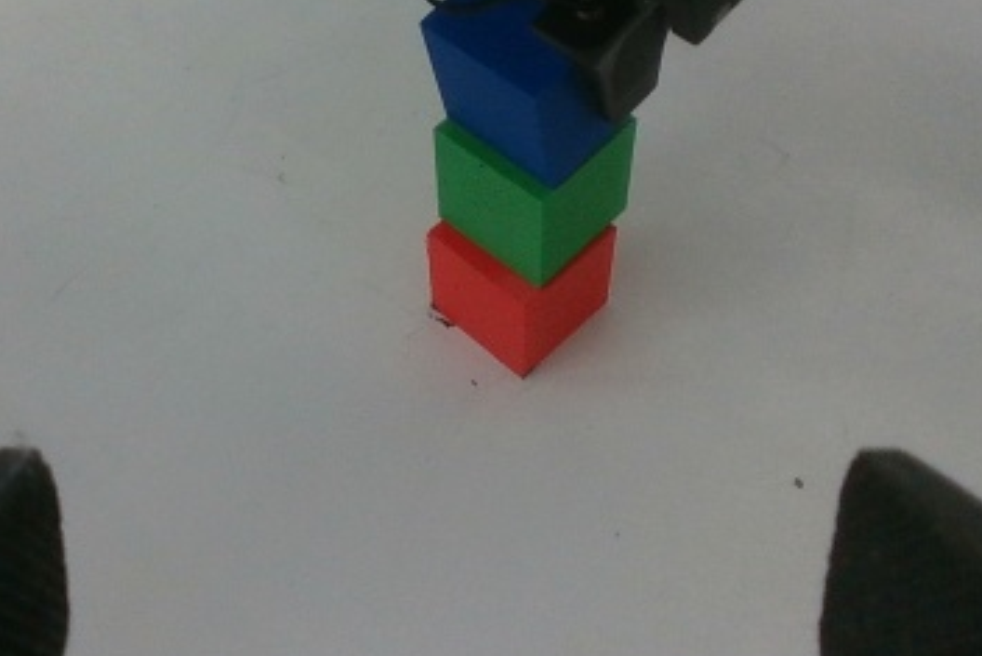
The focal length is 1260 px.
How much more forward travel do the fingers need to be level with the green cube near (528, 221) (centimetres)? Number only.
29.1
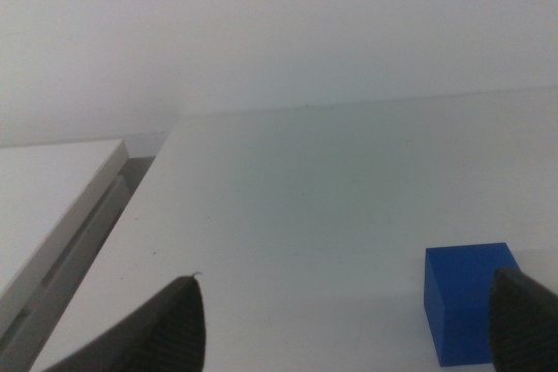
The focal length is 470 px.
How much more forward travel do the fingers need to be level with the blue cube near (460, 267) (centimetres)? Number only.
14.0
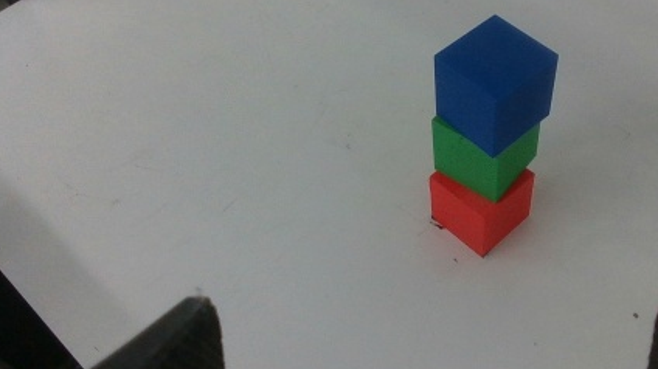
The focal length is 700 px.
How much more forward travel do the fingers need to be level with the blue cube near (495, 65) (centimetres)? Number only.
27.6
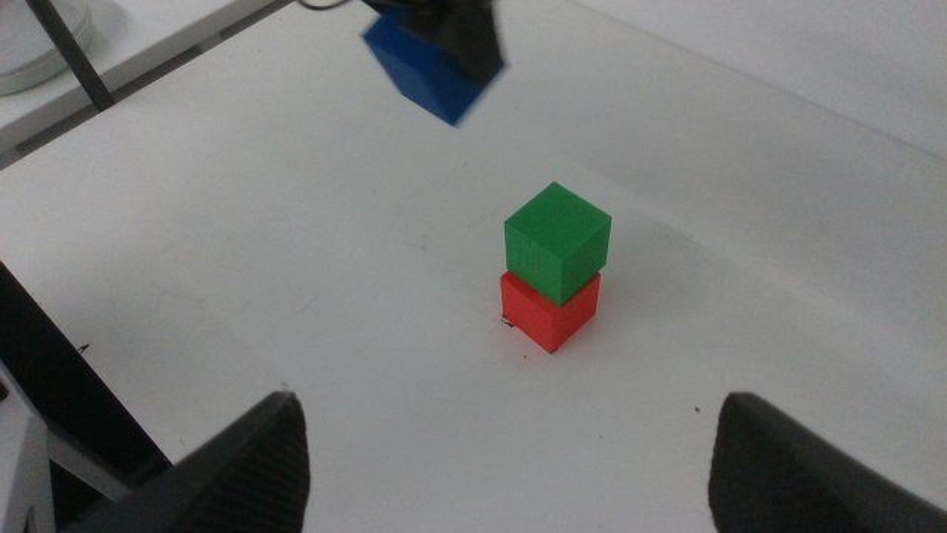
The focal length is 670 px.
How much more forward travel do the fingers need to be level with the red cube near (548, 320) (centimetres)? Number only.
31.3
